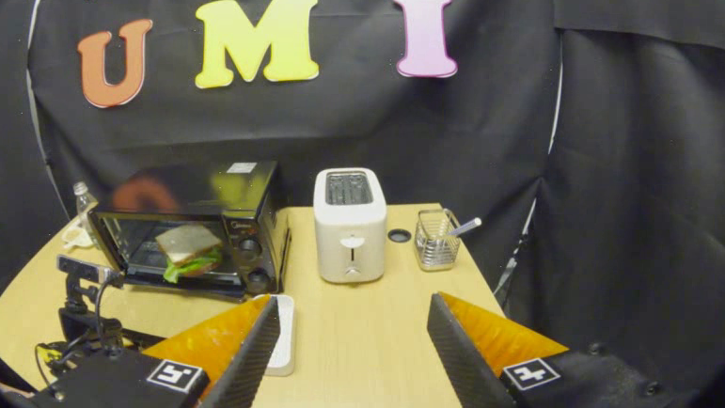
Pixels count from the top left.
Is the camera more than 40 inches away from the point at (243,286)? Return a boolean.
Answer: false
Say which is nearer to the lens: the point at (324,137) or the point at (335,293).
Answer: the point at (335,293)
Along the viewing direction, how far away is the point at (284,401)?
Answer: 12.5 inches
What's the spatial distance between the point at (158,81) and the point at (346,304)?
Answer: 34.5 inches
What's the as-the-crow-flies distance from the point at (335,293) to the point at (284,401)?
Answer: 9.9 inches
